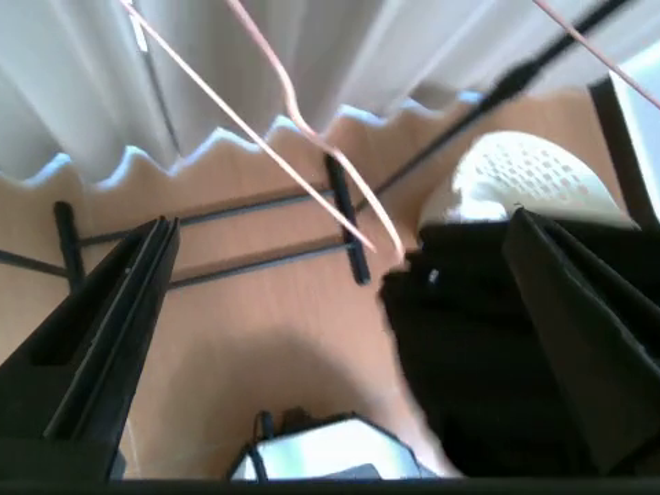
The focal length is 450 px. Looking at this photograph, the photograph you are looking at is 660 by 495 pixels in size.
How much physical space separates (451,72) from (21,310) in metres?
1.313

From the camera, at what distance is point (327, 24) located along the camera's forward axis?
34.84 inches

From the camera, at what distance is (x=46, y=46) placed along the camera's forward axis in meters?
0.711

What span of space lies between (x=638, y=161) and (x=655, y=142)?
0.251ft

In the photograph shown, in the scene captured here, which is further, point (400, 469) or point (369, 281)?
point (369, 281)

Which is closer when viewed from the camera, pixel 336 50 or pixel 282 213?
pixel 336 50

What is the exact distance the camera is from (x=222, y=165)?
51.74 inches

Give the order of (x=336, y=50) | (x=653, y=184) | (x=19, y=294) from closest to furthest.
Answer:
(x=336, y=50) < (x=19, y=294) < (x=653, y=184)

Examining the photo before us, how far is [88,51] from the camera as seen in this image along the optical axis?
77.1 centimetres

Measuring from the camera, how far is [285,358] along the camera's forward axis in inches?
49.60

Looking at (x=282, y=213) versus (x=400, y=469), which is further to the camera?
(x=282, y=213)

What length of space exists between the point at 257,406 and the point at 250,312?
25.5cm

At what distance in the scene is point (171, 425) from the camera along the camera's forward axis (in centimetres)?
116.3

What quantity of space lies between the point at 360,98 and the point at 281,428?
3.155 feet

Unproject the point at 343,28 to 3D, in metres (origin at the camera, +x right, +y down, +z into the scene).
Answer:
(0.025, -0.433, 0.887)

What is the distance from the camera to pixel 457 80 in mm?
1282

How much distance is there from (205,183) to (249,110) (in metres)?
0.264

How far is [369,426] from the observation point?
1.017m

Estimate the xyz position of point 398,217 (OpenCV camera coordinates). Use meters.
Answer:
(0.209, -0.091, 1.404)

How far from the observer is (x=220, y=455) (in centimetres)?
117.7

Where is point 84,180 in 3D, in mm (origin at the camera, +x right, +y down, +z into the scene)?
(-658, -179, 1172)

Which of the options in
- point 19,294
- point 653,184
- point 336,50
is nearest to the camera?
point 336,50

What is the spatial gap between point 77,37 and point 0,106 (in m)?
0.257
